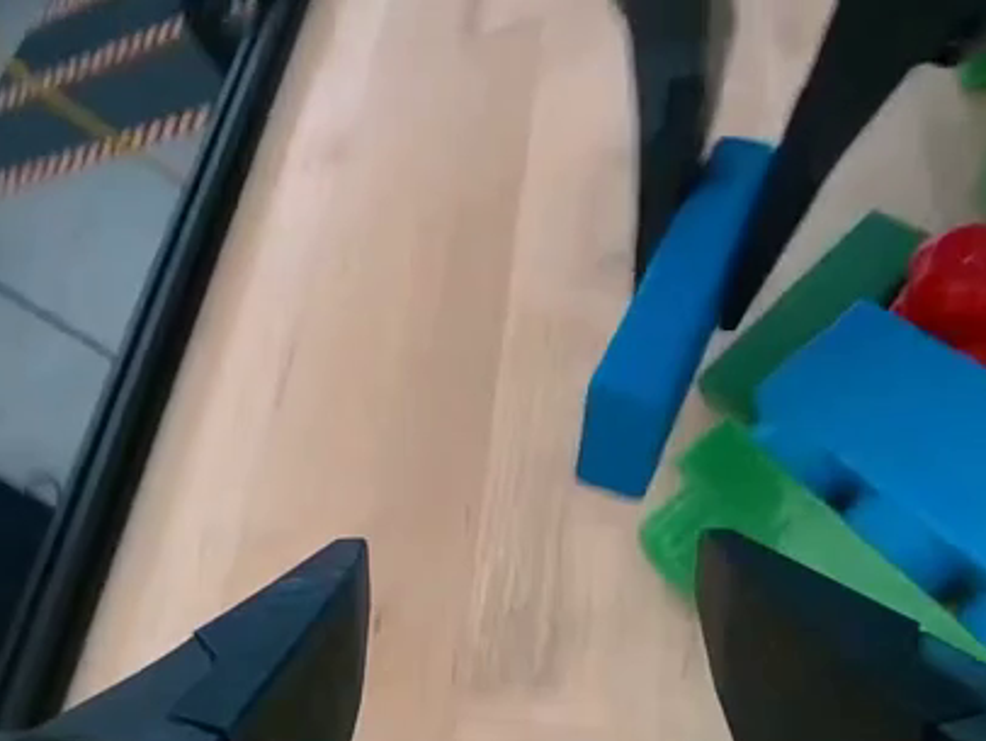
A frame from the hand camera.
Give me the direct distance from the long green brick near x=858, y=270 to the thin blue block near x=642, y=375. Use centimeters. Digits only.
12.2

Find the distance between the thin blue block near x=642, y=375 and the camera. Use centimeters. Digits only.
14.0

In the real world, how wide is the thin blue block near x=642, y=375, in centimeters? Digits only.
1.6

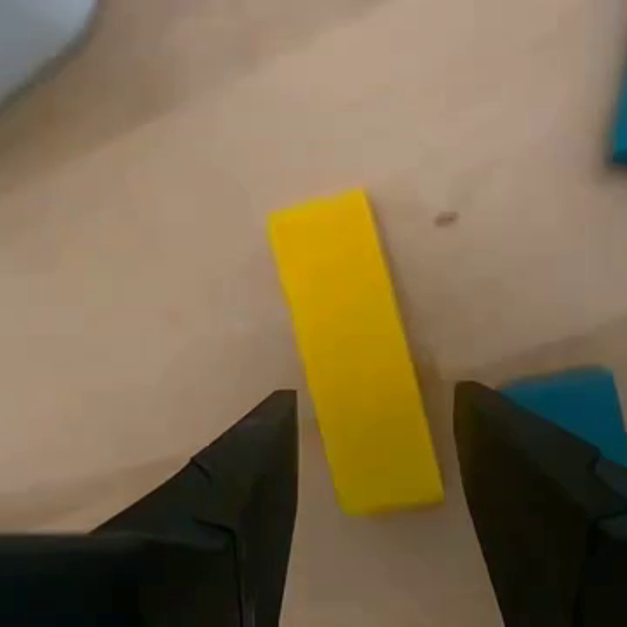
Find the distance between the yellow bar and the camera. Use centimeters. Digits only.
13.4

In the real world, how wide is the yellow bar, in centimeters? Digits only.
2.5

